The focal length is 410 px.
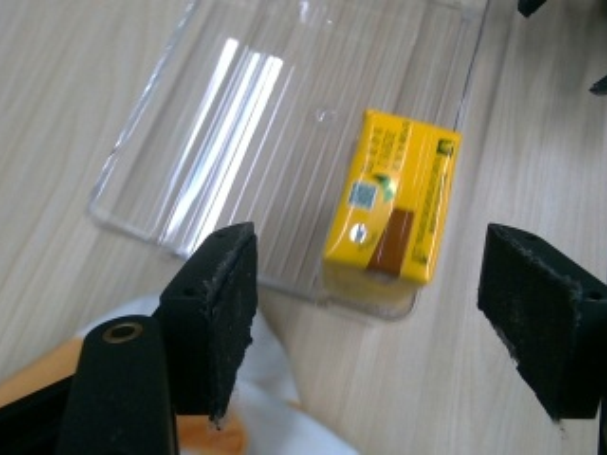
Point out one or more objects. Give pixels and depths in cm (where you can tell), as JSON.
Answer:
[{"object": "clear plastic bin", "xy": [215, 122]}, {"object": "yellow drink carton", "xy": [395, 207], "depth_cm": 15.0}, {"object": "crumpled white cloth", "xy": [264, 399], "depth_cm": 22.9}]

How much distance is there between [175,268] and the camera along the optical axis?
265 mm

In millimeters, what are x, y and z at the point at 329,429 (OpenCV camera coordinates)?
(15, 115, 233)

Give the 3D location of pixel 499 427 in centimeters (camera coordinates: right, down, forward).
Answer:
(11.4, 11.6, 22.9)

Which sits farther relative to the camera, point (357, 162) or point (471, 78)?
point (471, 78)

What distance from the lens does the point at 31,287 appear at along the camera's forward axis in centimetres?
26.7

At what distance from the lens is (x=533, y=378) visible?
3.05 inches

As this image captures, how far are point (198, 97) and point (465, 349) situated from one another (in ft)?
0.808

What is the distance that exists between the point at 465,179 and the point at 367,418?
6.53 inches

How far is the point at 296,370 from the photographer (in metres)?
0.244

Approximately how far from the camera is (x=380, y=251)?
14.7cm

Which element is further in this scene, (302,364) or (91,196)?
(91,196)

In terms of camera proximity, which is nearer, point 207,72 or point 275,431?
point 275,431

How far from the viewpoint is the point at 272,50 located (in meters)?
0.309

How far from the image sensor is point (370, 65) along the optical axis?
30.3 cm

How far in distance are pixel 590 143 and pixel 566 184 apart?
40 millimetres

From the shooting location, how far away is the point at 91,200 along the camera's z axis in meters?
0.280

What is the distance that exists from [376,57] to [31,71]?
0.252m
